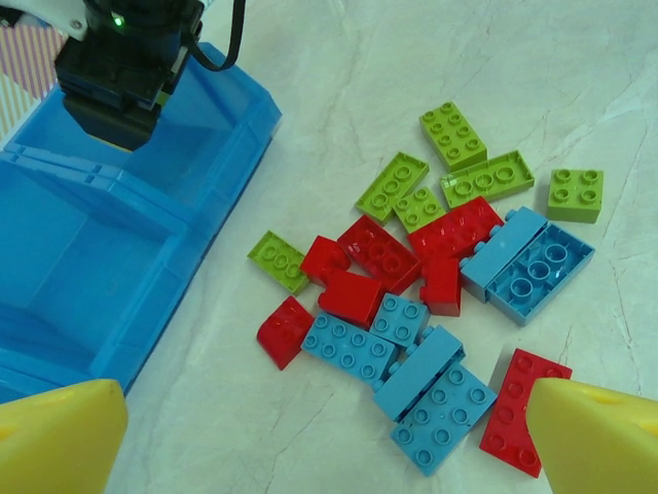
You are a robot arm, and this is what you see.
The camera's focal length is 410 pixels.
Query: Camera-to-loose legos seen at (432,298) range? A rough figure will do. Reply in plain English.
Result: The depth is 27cm.
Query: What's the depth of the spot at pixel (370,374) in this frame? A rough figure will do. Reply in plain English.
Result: About 26cm from the camera.
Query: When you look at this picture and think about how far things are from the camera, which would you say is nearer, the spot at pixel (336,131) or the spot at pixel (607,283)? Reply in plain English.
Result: It's the spot at pixel (607,283).
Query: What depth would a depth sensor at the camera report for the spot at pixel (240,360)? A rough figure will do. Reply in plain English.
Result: Estimated at 33cm.
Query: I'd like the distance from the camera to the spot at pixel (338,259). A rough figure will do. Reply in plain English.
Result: Somewhere near 32cm.
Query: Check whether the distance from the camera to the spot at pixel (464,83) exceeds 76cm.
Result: No
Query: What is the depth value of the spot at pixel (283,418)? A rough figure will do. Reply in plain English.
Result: Maybe 30cm.
